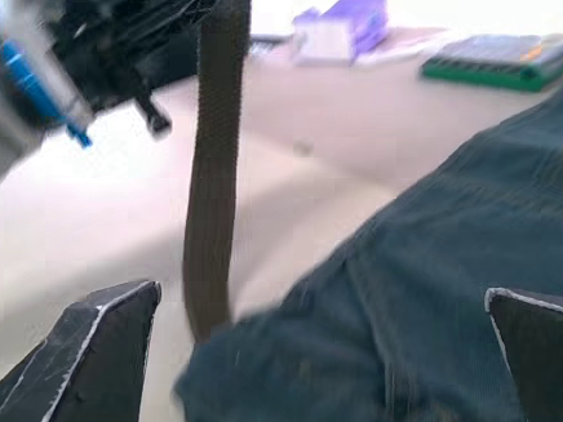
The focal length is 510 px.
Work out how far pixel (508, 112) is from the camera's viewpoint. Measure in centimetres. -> About 46.7 centimetres
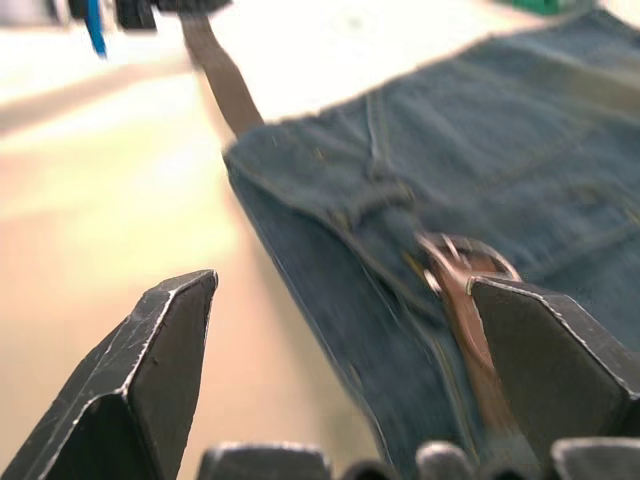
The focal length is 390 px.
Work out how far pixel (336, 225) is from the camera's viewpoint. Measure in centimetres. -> About 21.3 centimetres
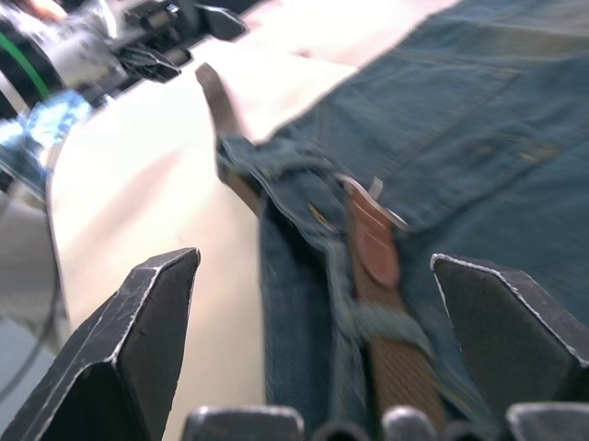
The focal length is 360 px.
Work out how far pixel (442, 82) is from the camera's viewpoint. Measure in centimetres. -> About 31.4 centimetres
